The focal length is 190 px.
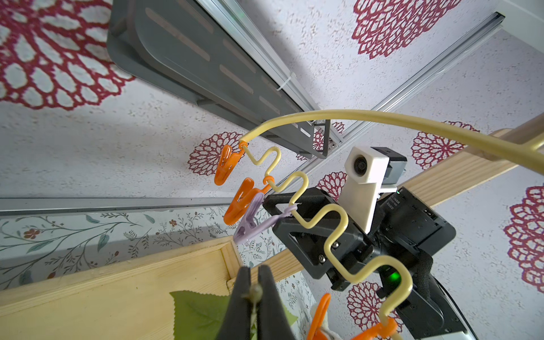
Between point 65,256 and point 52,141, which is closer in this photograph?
point 52,141

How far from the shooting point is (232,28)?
0.23m

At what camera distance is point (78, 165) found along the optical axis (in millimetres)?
328

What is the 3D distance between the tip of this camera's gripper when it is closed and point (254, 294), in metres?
0.02

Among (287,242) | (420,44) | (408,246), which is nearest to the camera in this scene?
(287,242)

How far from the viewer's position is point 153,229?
1.421 ft

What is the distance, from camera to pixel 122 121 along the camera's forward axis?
0.30 meters

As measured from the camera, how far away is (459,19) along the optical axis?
0.50m

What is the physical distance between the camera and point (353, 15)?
338mm

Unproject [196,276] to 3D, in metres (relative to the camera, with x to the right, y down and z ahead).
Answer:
(-0.144, 0.234, 0.439)

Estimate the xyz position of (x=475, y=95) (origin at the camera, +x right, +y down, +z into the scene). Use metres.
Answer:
(0.656, -0.207, 0.574)

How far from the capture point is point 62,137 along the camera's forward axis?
0.914ft

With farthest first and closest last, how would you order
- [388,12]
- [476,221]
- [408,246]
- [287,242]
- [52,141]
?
1. [476,221]
2. [388,12]
3. [52,141]
4. [408,246]
5. [287,242]

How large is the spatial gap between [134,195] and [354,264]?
486 millimetres

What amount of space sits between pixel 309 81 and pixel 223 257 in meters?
0.47

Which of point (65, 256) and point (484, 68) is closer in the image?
point (65, 256)

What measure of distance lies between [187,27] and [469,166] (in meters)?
0.39

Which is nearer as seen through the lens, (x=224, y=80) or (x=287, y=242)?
(x=287, y=242)

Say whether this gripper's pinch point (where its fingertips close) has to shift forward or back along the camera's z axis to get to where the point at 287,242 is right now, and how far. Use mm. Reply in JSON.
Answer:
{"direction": "forward", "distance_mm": 83}

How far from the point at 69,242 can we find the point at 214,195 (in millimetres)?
388

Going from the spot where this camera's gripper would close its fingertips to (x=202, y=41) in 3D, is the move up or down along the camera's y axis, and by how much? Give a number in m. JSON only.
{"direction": "up", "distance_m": 0.181}

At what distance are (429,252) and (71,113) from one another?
0.48 m

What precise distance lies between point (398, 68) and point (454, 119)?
0.25 m

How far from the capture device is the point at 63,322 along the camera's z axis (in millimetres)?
262

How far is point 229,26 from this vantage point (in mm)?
232

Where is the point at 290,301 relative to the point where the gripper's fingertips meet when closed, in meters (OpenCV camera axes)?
(0.104, 0.360, 0.529)

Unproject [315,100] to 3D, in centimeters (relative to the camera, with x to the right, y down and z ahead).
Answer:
(14.7, -16.5, 49.4)
